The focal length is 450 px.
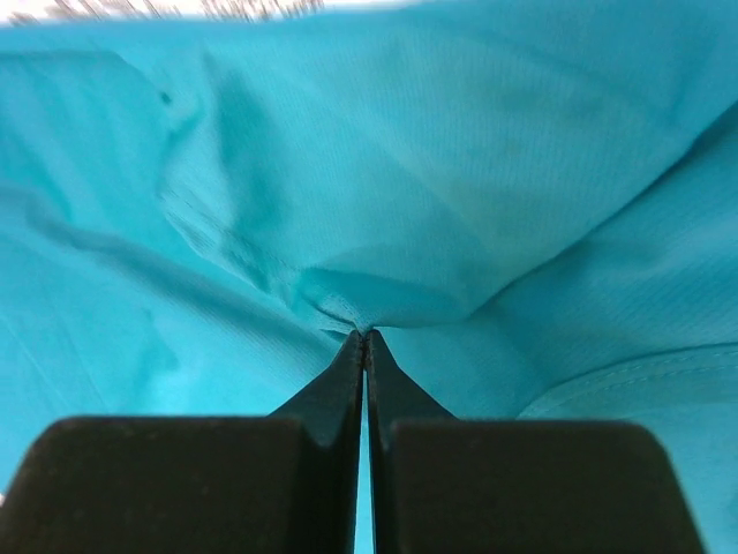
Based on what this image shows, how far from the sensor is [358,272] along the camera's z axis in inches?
6.98

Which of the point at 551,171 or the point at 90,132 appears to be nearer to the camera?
the point at 551,171

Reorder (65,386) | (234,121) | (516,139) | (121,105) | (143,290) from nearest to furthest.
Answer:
1. (516,139)
2. (234,121)
3. (121,105)
4. (143,290)
5. (65,386)

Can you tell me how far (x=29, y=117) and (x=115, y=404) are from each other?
177 millimetres

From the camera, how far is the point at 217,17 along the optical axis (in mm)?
160

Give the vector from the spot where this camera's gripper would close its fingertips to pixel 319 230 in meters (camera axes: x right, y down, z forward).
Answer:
(-0.018, -0.039, 0.026)

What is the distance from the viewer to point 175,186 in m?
0.185

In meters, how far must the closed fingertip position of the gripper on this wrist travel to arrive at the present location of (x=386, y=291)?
0.030

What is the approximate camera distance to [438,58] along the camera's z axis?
13.4 cm

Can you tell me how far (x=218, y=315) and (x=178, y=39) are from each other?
115 millimetres

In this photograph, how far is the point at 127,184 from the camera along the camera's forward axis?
0.687 ft

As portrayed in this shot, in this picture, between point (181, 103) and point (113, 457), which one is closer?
point (113, 457)

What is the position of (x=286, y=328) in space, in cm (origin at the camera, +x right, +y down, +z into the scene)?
(-3.7, 2.1, 20.3)

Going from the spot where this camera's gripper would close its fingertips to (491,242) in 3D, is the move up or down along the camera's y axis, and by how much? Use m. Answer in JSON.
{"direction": "up", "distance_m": 0.032}

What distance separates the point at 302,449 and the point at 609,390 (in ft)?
0.415

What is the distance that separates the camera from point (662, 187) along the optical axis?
127 millimetres

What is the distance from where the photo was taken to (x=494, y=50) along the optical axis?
0.128m

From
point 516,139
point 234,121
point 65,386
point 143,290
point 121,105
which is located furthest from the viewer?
point 65,386

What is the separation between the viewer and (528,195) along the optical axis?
142 millimetres

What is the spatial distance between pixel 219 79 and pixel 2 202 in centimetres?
16.4

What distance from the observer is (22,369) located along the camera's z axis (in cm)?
33.0

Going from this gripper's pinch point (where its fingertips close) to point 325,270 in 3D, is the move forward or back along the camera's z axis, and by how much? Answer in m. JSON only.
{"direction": "forward", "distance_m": 0.033}

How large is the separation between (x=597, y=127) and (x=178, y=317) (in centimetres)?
19.0

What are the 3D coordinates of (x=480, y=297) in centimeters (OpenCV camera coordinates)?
(4.0, 0.5, 16.5)

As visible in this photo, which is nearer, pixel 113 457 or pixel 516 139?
pixel 113 457

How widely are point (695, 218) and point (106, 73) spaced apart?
0.729 ft

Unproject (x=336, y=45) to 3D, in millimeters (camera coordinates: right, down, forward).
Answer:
(-11, -75, 143)
